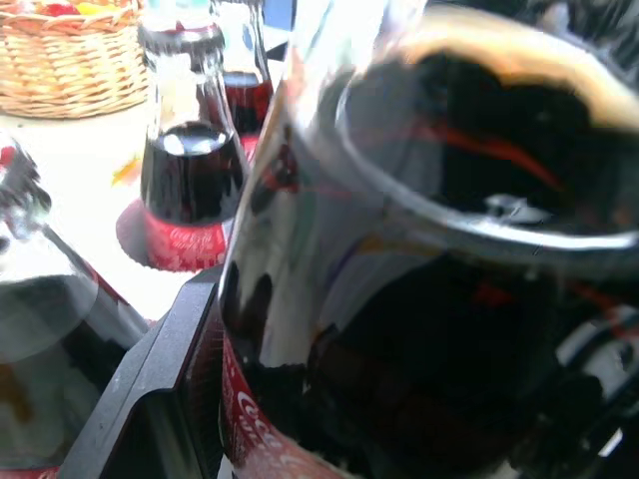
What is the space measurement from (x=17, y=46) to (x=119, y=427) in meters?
0.397

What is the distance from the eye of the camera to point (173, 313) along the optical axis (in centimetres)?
7.1

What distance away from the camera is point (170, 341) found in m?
0.066

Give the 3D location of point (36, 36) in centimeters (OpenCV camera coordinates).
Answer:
(-23.5, -17.0, 32.2)

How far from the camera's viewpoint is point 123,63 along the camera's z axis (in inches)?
14.57

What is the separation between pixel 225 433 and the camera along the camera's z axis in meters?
0.069

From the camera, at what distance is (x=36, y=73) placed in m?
0.339

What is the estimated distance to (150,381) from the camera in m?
0.060

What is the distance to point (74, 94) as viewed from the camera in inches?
13.81

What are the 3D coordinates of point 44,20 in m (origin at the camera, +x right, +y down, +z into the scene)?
(-0.223, -0.180, 0.316)

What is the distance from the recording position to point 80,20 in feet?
1.078

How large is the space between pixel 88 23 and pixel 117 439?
391 millimetres

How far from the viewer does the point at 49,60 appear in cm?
33.5

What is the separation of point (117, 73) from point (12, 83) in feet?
0.278

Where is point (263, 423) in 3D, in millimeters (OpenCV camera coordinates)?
(-9, 29, 62)
